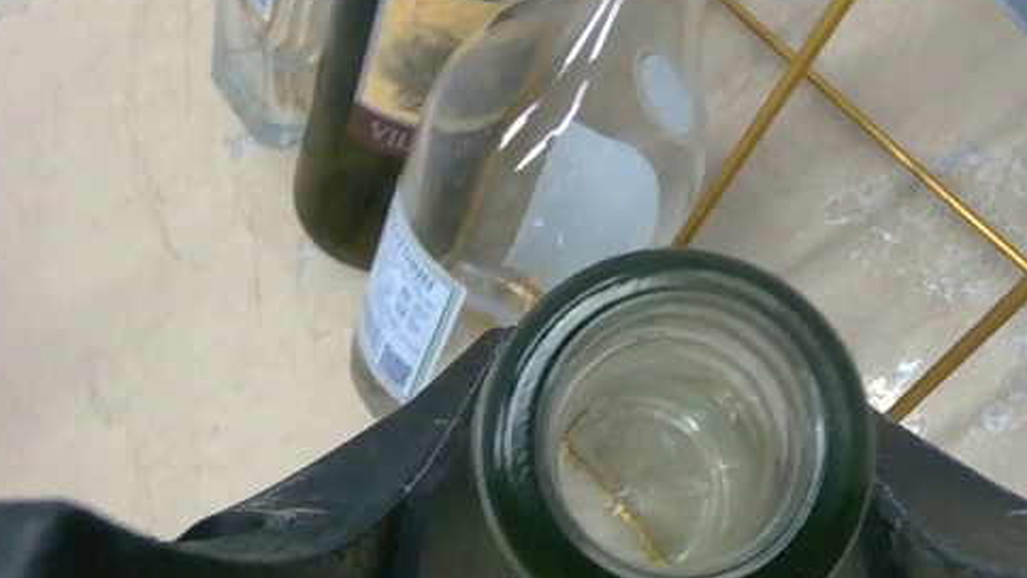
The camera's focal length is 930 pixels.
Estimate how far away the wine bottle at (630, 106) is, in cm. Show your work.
True size ~ 7.6 cm
Edge pixels: (495, 17), (706, 157)
Size in pixels = sqrt((706 - 495)**2 + (157 - 17)**2) = 253 px
Depth = focal length * true size / size in pixels = 930 * 7.6 / 253 = 27.9 cm
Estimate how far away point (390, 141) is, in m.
0.331
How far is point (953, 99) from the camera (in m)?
0.404
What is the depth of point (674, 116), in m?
0.266
